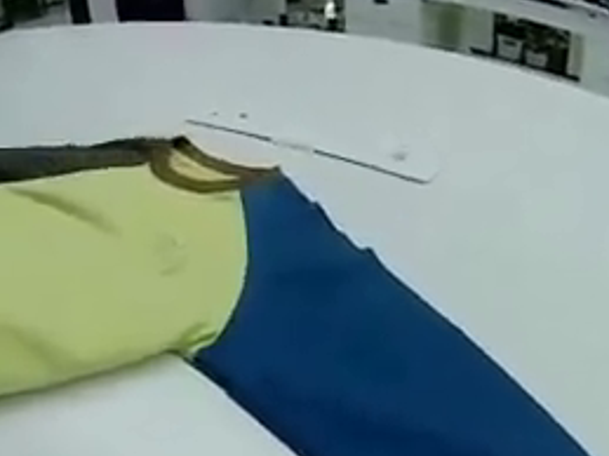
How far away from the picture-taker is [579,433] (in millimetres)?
226

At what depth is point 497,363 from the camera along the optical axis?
0.877ft

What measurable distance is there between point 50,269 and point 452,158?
39.5 centimetres

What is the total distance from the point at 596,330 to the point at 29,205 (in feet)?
1.541

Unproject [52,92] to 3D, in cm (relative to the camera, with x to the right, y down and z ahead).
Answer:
(-40.7, -23.9, 73.6)

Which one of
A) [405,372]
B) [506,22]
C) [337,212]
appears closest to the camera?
[405,372]

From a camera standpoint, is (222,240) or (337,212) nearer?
(222,240)

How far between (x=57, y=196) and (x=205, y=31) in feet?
2.764

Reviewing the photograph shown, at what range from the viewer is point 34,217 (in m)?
0.378

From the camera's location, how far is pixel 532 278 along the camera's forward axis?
338 mm

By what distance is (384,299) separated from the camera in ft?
1.012

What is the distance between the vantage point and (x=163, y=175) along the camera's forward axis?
17.54 inches

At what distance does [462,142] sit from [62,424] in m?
0.489

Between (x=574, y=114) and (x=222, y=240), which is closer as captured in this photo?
(x=222, y=240)

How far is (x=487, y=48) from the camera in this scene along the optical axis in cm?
427.2

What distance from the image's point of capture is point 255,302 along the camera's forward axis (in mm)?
300

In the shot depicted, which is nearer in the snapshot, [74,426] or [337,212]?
[74,426]

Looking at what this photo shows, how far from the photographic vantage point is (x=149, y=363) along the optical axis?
25.8cm

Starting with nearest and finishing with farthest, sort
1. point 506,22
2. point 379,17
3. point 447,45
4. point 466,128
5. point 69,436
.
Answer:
point 69,436 → point 466,128 → point 379,17 → point 447,45 → point 506,22

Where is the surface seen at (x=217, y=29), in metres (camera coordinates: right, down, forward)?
(-0.191, -0.496, 1.153)

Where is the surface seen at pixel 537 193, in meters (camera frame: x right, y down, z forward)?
(0.230, -0.037, 0.449)

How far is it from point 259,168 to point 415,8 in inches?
78.97

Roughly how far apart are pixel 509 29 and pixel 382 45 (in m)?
4.074
